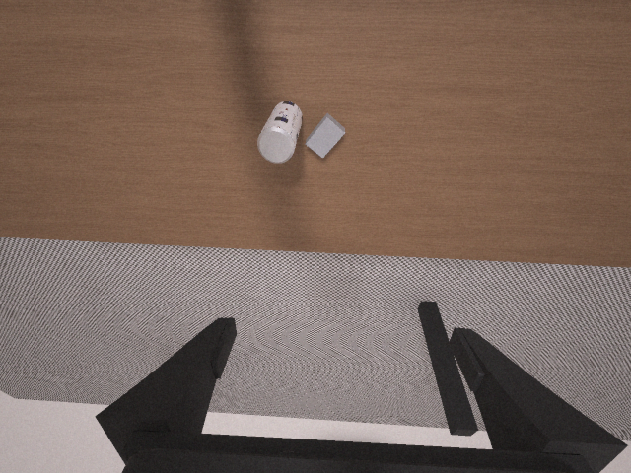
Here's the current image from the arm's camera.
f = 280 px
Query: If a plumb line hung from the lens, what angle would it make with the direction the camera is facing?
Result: about 41°
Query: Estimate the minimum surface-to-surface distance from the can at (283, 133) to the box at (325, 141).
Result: about 0.9 inches
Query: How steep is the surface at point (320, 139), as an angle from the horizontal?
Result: about 0°
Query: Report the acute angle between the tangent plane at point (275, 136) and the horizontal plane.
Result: about 2°
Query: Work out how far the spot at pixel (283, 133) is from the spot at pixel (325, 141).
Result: about 5.2 inches
